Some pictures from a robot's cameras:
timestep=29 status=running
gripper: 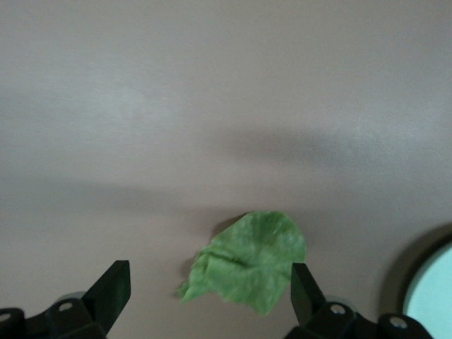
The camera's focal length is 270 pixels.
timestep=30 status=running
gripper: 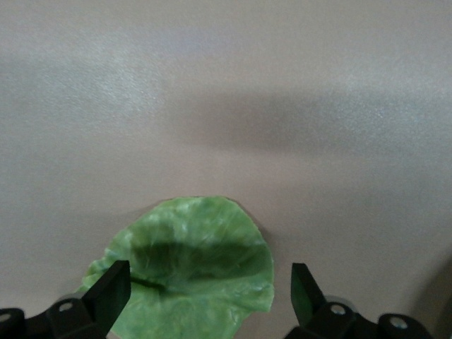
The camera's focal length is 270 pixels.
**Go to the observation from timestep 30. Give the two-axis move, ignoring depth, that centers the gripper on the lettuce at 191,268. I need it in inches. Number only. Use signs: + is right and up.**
[-0.5, 0.2]

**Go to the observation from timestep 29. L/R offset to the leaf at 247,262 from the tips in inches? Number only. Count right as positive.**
1.2

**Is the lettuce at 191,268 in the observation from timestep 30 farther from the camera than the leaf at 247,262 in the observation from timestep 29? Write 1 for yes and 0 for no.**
0

